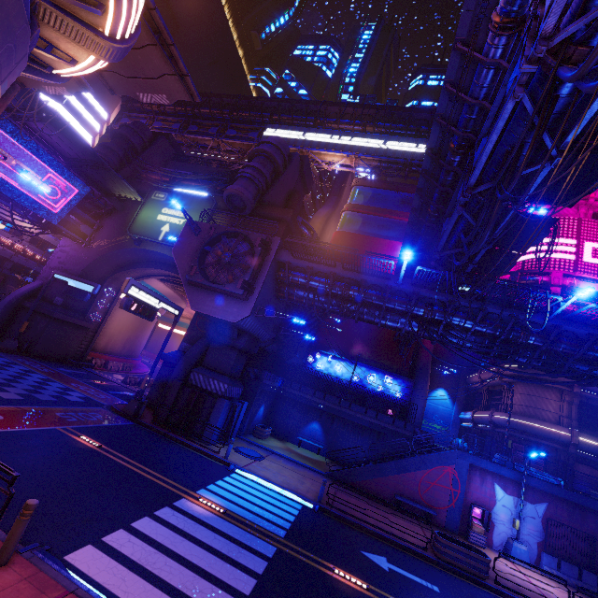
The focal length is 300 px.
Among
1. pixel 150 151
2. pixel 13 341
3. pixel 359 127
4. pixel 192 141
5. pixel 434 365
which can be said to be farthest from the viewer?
pixel 192 141

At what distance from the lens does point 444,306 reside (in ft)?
55.9

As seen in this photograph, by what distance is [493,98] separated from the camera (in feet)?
41.2

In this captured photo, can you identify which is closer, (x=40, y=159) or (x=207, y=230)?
(x=207, y=230)

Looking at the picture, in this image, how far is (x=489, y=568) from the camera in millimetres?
13008

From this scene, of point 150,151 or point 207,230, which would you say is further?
point 150,151

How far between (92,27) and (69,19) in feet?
0.92

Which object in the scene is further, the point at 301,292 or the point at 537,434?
the point at 537,434

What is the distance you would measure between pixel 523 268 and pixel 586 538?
20.9 m

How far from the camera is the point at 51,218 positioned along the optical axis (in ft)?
83.0

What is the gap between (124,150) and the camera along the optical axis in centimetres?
3062

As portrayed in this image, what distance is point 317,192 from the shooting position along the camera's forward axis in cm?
5853

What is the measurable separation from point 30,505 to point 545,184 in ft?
76.7

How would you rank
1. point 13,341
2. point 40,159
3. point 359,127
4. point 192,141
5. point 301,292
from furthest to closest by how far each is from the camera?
point 192,141
point 359,127
point 13,341
point 40,159
point 301,292

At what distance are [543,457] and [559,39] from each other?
29.1 metres

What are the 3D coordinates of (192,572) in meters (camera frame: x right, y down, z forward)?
(-2.67, 6.82, 7.46)

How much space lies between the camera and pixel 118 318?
3456 centimetres

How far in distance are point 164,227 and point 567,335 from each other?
99.5 feet

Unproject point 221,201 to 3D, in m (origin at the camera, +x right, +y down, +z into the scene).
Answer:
(-7.13, -9.03, 27.64)

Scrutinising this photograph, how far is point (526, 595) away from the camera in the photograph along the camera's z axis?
1266 cm

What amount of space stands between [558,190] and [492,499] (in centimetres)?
1865

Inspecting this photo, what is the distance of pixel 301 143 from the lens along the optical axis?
47.6 meters

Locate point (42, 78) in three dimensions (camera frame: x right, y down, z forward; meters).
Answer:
(-4.77, -4.11, 5.57)
